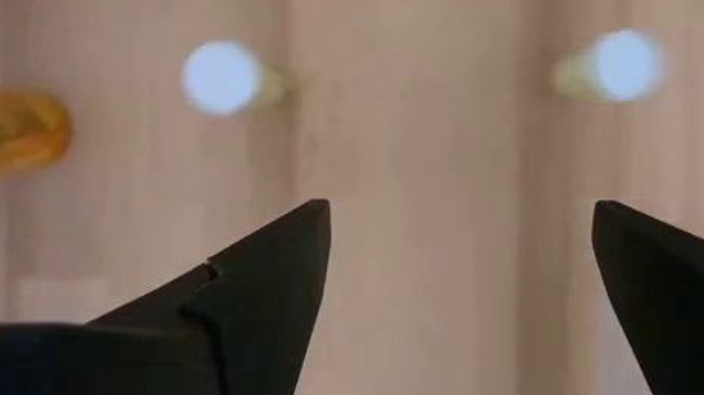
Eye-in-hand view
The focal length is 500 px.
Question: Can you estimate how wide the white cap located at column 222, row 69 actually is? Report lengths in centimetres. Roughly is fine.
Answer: It measures about 3 cm.

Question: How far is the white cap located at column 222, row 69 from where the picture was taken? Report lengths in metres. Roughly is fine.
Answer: Its depth is about 0.18 m.

